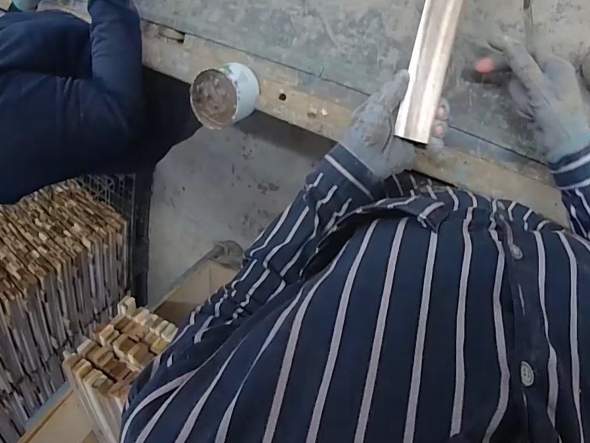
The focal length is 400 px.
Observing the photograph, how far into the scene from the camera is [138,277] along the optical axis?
194.1 cm

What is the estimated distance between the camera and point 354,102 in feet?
1.56

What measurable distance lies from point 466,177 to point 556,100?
178mm

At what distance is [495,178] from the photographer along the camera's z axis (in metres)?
0.45

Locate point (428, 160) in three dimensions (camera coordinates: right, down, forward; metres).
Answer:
(0.162, -0.074, 0.470)

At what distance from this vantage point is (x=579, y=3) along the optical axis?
32.6 cm

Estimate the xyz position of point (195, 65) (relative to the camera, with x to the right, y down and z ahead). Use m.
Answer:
(-0.157, -0.216, 0.548)

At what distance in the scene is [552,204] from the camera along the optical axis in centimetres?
42.8

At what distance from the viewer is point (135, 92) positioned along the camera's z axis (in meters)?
0.51

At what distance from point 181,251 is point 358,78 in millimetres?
1529

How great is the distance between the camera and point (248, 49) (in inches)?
19.72

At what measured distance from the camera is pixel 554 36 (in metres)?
0.35

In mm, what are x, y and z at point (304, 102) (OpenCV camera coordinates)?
(9, -149, 499)

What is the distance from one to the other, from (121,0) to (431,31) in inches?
16.87

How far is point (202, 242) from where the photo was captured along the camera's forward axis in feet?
5.79
